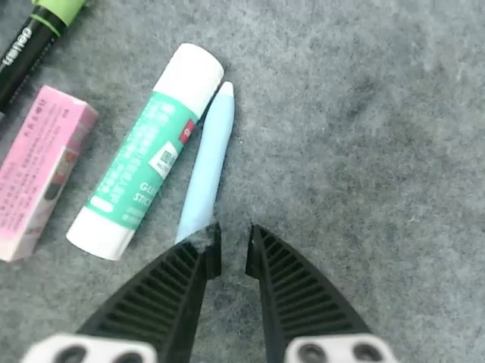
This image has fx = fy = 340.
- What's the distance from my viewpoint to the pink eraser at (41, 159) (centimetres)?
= 11.5
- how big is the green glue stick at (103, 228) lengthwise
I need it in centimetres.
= 8.2
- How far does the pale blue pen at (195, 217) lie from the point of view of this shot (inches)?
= 5.1
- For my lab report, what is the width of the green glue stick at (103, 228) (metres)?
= 0.019
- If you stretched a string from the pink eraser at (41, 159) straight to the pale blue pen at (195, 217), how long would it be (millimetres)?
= 56
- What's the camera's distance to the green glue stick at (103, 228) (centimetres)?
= 11.6
